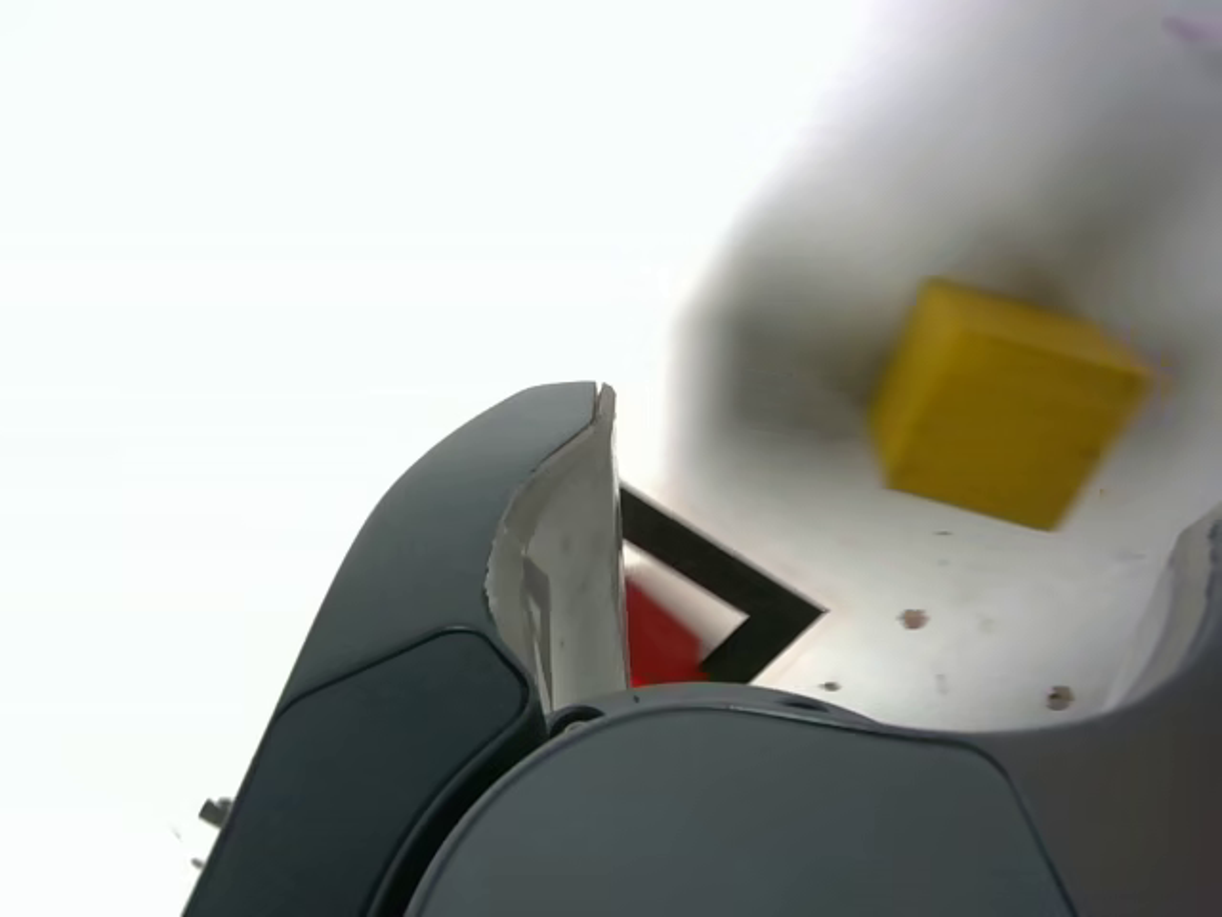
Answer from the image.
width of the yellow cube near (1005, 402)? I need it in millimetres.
54 mm

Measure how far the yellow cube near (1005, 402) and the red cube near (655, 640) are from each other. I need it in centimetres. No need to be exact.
13 cm

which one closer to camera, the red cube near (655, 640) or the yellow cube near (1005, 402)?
The yellow cube

